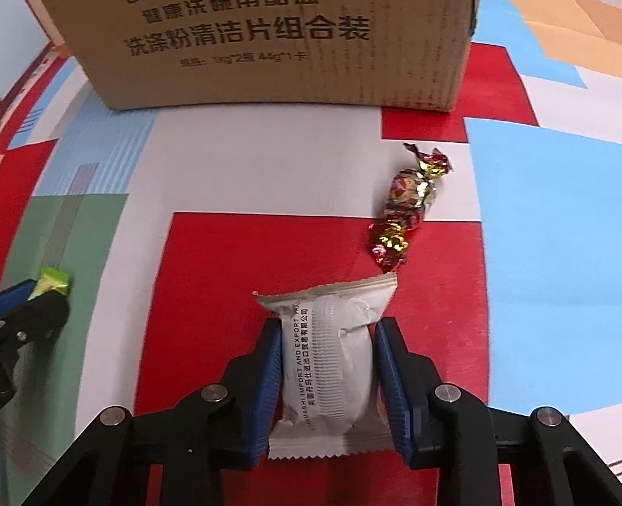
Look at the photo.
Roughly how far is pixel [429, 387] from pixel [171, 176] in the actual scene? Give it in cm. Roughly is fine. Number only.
17
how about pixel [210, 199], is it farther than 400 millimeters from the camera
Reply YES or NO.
NO.
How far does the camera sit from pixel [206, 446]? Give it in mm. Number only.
61
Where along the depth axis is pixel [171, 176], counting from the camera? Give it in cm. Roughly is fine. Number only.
18
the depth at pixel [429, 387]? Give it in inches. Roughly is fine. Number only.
3
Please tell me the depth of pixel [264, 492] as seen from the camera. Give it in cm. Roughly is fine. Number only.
11
